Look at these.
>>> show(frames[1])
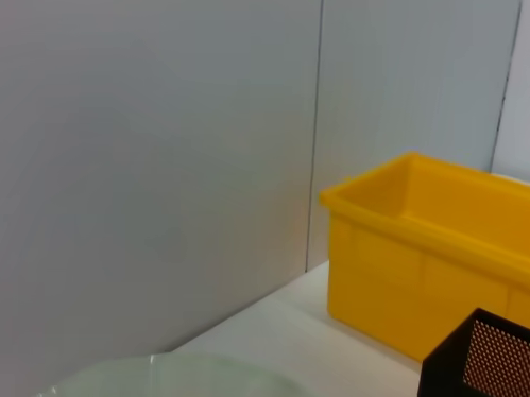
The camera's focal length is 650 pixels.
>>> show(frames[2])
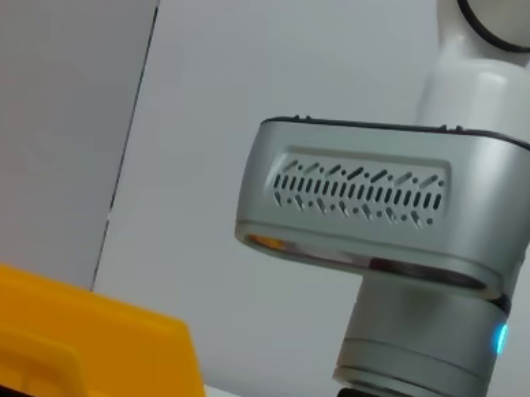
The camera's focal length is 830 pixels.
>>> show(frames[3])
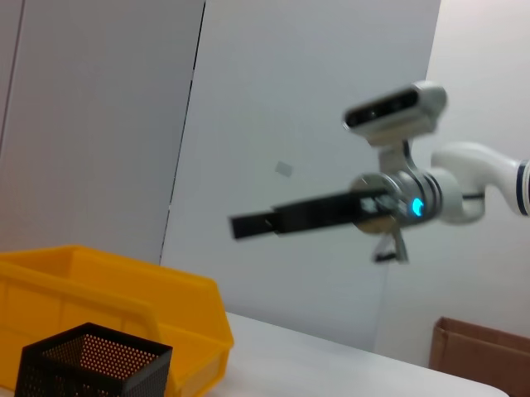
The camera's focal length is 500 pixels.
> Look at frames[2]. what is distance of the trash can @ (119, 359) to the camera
Around 52 centimeters.
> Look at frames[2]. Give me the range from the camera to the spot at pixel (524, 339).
It's 253 centimeters away.
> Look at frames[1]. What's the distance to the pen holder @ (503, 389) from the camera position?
40 centimeters from the camera.
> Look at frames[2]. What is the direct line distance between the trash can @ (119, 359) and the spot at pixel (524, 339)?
Straight line: 222 centimeters.
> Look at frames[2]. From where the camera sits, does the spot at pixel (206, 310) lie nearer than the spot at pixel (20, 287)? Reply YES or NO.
NO
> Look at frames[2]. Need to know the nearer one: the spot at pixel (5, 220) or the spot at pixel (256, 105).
The spot at pixel (5, 220) is in front.
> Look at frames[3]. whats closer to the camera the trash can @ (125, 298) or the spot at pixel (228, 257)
The trash can @ (125, 298), I think.
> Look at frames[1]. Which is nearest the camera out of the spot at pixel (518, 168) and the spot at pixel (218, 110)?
The spot at pixel (218, 110) is closest.
